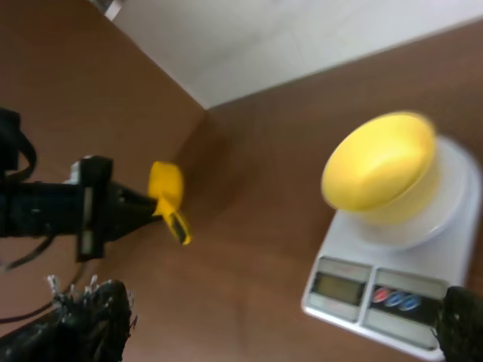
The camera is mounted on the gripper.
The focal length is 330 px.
What distance is the pale yellow bowl located at (381, 176) from the robot's fingertips in mm? Leave out the unit.

284

The white scale located at (383, 273) within 200 millimetres of the fingers' ends? Return a boolean.

false

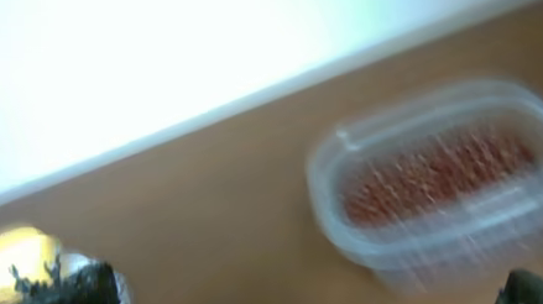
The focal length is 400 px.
What distance is the container located at (487, 228) from the robot's fingertips in mm? Leave out the unit.

149

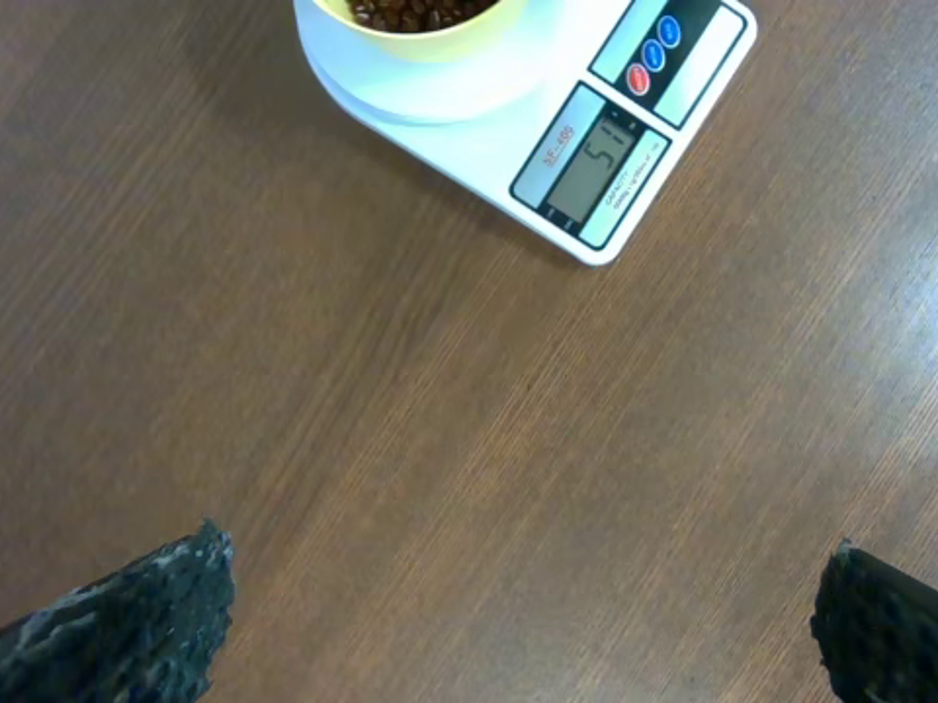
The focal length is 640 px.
What distance is the pale yellow bowl located at (444, 45) from the robot's fingertips in mm? Leave out the unit.

252

